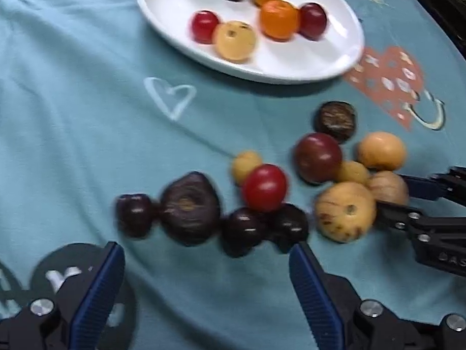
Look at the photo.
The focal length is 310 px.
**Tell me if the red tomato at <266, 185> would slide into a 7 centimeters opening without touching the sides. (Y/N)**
Y

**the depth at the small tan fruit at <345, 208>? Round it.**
approximately 21 centimeters

